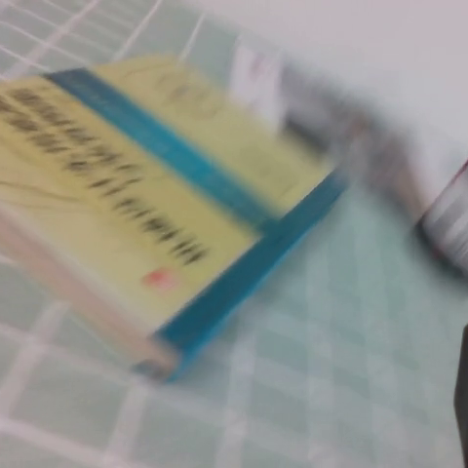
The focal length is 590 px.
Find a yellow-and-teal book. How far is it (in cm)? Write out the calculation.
Position in the image: (143, 195)
Edges: (18, 79), (257, 286)
Size in pixels = sqrt((257 - 18)**2 + (286 - 79)**2) = 316 px
Physical size ~ 19.8 cm
Depth = focal length * physical size / size in pixels = 590 * 19.8 / 316 = 37.0 cm
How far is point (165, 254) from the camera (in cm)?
31.3
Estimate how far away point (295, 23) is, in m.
0.701
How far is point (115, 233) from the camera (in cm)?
30.4
